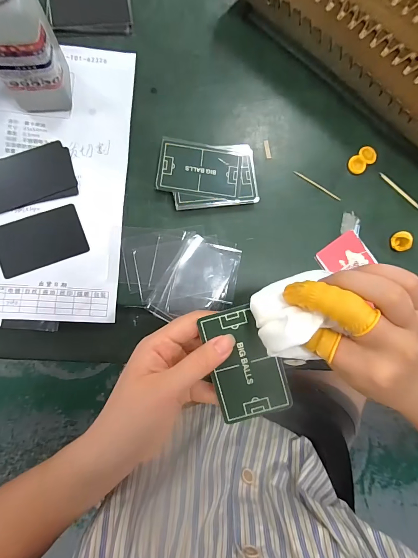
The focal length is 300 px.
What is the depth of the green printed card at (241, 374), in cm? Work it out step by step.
Edges: (229, 309), (258, 416)
True size ≈ 8.3 cm
Apparent size = sqrt((258 - 229)^2 + (416 - 309)^2) = 111 px
Depth = focal length * true size / apparent size = 300 * 8.3 / 111 = 22.4 cm
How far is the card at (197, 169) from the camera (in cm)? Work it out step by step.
Edges: (158, 164), (238, 176)
True size ≈ 8.5 cm
Apparent size = sqrt((238 - 158)^2 + (176 - 164)^2) = 81 px
Depth = focal length * true size / apparent size = 300 * 8.5 / 81 = 31.5 cm
